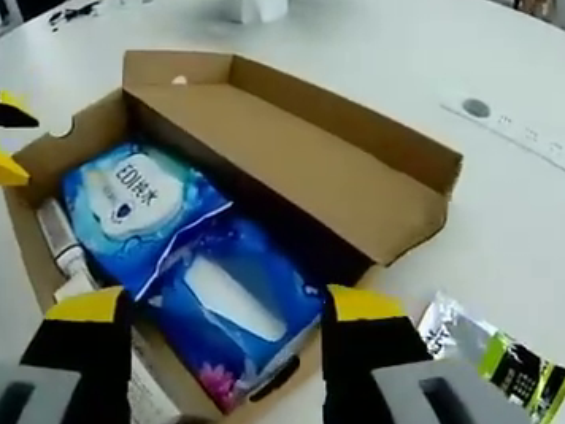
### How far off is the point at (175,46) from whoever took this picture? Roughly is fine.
55 cm

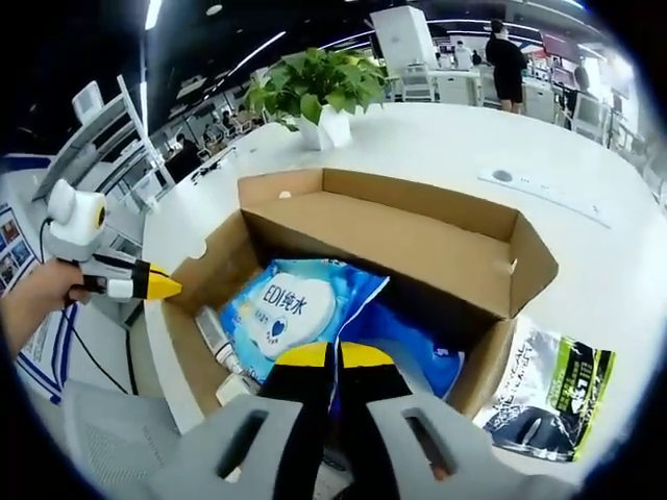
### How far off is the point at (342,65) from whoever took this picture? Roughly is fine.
37 cm

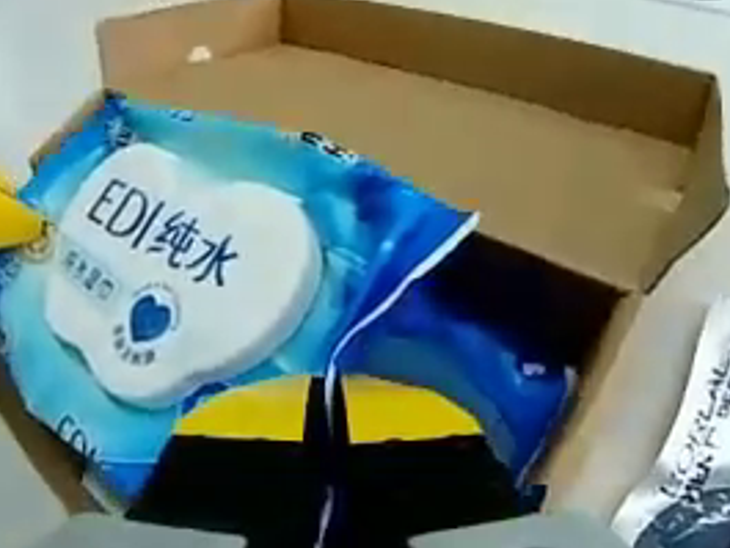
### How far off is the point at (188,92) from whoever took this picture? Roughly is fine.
30 cm

